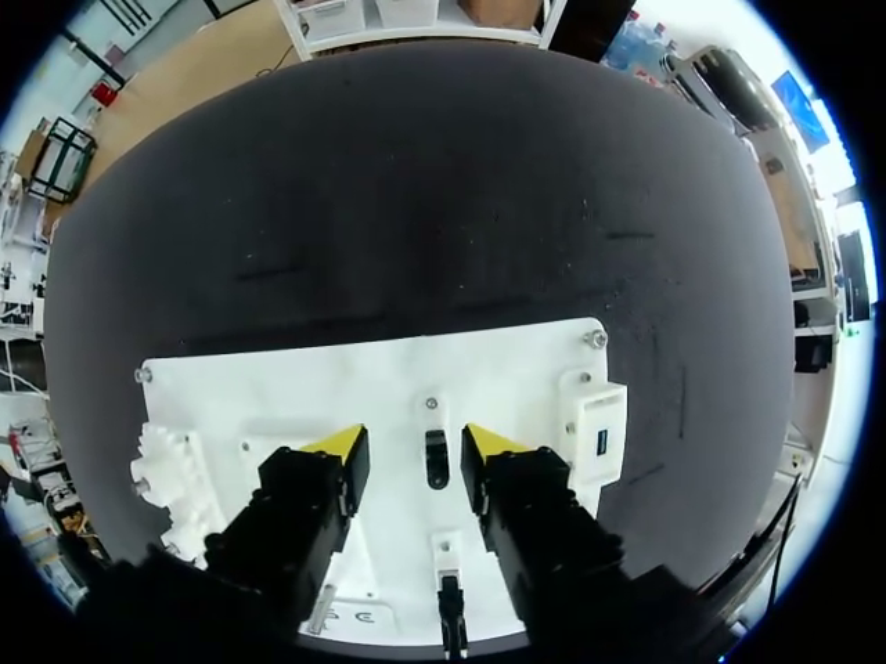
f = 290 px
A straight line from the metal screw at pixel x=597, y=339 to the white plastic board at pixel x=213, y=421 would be 8 inches long.
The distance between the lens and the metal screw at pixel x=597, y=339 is 5 inches.
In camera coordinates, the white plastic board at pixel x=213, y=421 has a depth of 5 inches.
